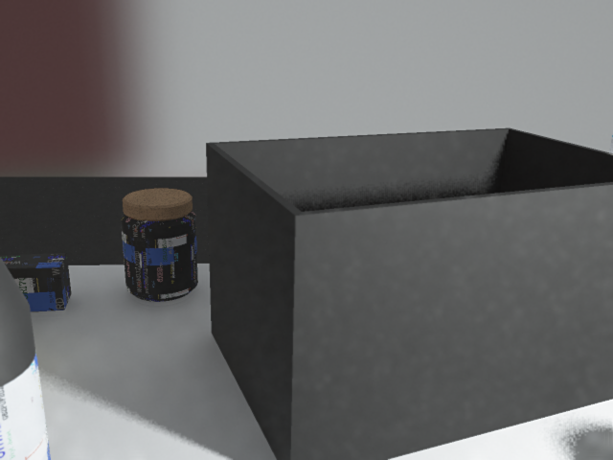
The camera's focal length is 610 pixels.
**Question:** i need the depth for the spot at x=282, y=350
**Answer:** I'd estimate 0.353 meters.

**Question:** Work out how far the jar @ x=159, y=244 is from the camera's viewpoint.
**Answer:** Close to 0.570 meters.

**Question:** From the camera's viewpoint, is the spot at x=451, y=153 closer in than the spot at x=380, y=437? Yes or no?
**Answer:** no

